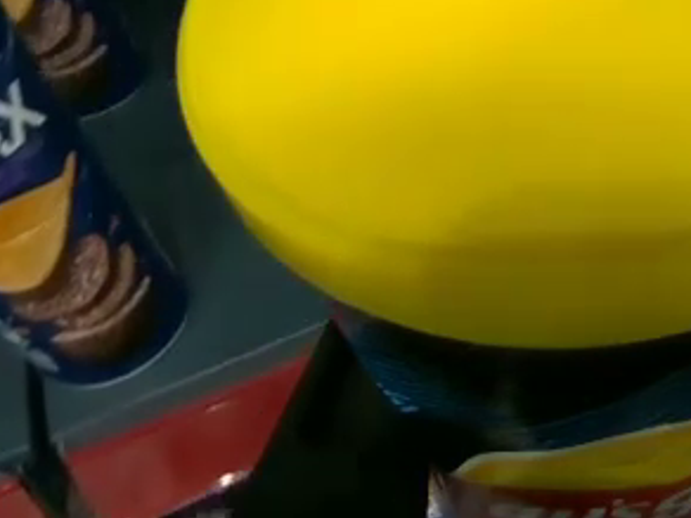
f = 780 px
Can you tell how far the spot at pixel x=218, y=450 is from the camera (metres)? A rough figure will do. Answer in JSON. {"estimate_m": 0.33}
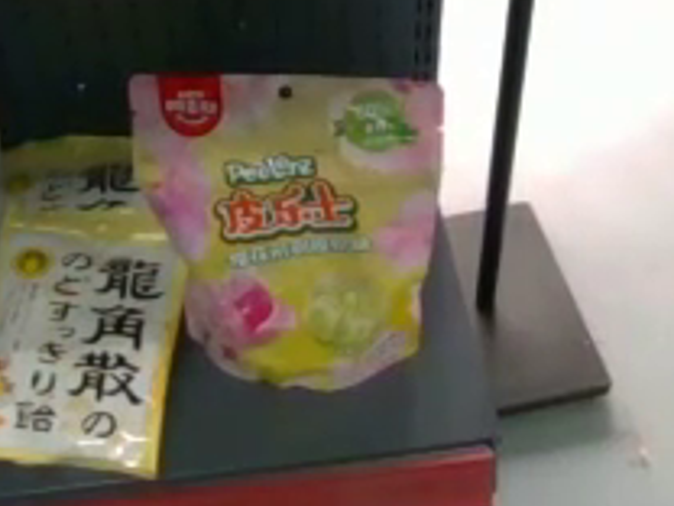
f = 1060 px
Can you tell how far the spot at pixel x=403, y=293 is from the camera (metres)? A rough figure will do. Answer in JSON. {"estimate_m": 0.65}
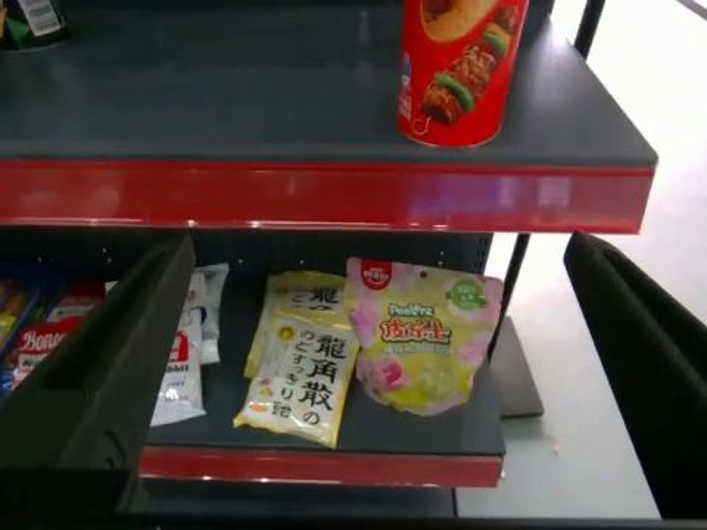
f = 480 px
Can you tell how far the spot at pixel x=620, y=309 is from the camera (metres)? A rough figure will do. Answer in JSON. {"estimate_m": 0.10}
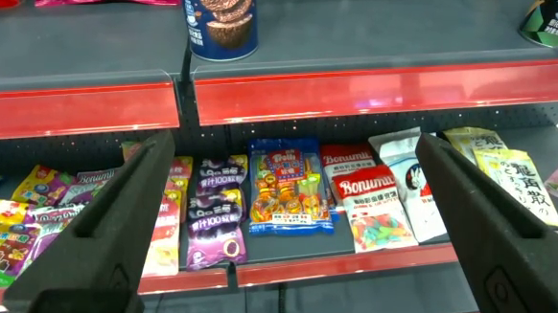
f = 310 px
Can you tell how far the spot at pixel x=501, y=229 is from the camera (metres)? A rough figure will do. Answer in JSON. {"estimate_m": 0.08}
